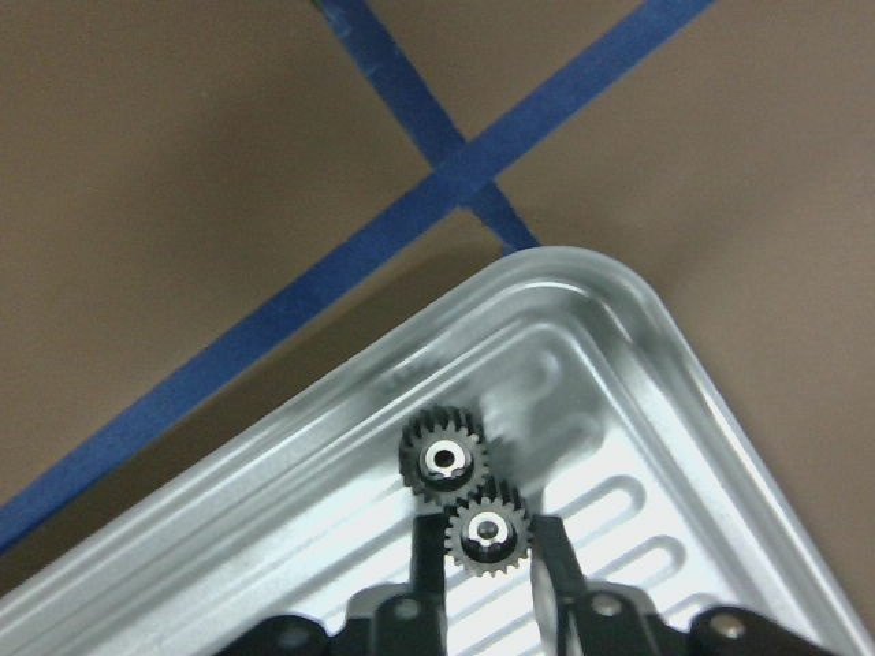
(1) I'm curious how wide the gear at pixel (442, 450) is.
Solution: 2.1 cm
(2) Where along the depth axis is the silver ribbed tray, counting from the camera?
Solution: 15.6 cm
(3) What's the z-distance of the gear at pixel (442, 450) from the camera?
Solution: 14.8 cm
